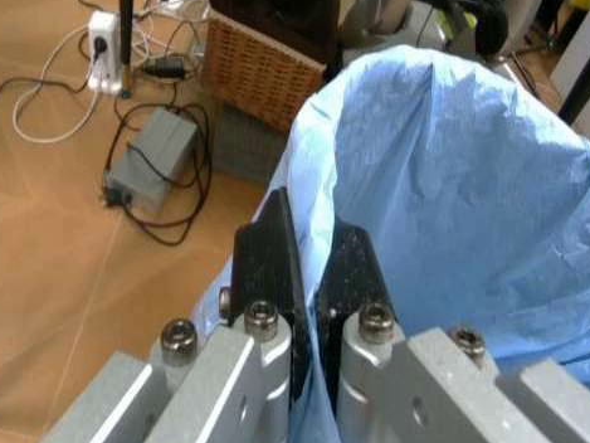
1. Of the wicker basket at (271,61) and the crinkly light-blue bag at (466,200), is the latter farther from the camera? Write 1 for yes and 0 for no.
0
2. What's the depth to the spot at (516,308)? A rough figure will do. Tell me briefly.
Somewhere near 224 mm.
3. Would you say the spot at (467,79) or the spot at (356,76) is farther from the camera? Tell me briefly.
The spot at (467,79).
